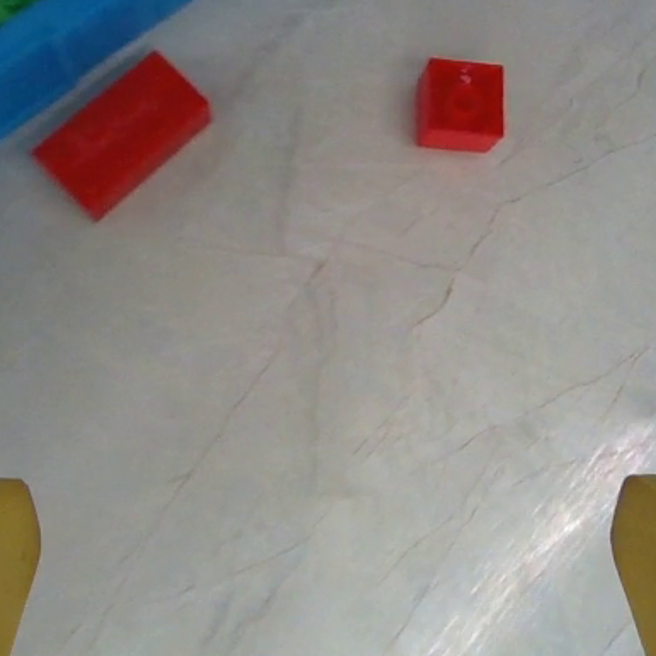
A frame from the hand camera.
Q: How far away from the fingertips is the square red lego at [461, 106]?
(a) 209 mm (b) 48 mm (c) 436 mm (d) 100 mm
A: (a) 209 mm
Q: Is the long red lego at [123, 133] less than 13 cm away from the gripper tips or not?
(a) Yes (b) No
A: (b) No
